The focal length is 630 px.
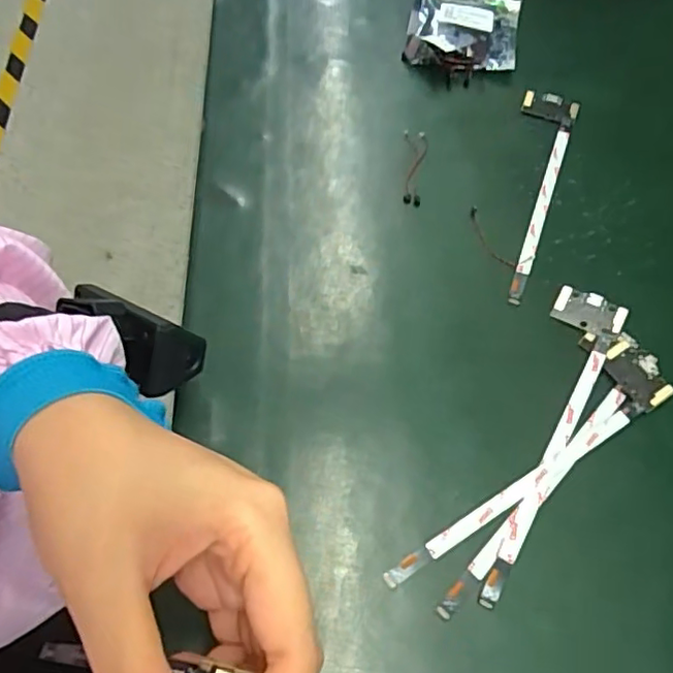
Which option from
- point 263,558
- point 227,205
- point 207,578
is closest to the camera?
point 263,558

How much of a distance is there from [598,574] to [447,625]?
2.92 inches

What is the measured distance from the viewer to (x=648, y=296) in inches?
14.04

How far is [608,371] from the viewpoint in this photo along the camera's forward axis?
0.330m

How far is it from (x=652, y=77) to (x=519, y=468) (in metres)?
0.327

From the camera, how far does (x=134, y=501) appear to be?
0.182m

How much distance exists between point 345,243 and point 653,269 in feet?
0.595

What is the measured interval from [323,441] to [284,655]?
13.7 centimetres

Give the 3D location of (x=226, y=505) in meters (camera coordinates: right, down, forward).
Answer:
(-0.032, 0.049, 0.182)

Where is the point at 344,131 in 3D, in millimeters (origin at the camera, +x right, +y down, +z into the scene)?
(5, -135, 415)

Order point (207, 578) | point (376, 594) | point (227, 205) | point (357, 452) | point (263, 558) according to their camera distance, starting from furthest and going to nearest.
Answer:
point (227, 205) → point (357, 452) → point (376, 594) → point (207, 578) → point (263, 558)

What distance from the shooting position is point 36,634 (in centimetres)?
33.8

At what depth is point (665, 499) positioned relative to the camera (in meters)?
0.301

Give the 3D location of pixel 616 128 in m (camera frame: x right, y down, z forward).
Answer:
(0.193, -0.143, 0.434)

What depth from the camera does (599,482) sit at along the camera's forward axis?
11.86 inches

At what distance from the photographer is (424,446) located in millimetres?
309

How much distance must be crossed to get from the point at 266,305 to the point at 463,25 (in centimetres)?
28.0

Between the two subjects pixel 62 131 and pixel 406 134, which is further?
pixel 62 131

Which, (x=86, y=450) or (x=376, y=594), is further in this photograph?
(x=376, y=594)

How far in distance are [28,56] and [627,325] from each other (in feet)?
5.365

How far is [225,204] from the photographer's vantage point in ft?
1.218

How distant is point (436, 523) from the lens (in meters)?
0.286
